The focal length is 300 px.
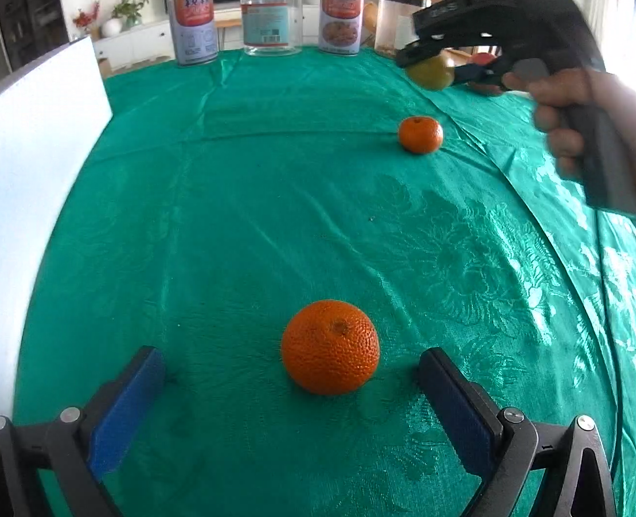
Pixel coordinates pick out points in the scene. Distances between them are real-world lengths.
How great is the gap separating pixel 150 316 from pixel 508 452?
5.52 inches

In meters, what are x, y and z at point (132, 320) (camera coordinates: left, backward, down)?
(0.083, -0.115, 0.028)

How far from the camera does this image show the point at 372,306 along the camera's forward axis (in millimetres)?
130

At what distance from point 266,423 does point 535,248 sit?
0.19m

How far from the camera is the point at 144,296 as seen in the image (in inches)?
4.83

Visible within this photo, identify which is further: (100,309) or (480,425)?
(100,309)

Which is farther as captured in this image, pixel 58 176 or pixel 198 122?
pixel 198 122

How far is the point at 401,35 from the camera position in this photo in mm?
362

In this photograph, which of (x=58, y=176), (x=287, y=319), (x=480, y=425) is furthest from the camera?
(x=58, y=176)

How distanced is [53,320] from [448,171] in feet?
0.87

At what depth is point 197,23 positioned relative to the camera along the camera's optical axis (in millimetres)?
287

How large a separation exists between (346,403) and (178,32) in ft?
1.49

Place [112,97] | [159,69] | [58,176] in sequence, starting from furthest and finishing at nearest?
[159,69] → [112,97] → [58,176]

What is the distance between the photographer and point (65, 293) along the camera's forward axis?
0.12m

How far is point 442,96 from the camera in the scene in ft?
0.99

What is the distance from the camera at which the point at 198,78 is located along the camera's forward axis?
0.29m

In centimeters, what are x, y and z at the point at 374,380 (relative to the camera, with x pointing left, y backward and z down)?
(-2.3, -11.0, 4.8)

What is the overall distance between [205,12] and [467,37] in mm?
333

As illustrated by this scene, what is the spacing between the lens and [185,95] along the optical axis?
0.859ft

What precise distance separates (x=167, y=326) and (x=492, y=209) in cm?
20.5

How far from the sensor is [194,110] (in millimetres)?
238

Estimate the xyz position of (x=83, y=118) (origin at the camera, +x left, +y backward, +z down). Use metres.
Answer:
(0.199, -0.181, -0.125)

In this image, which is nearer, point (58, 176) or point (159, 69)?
point (58, 176)
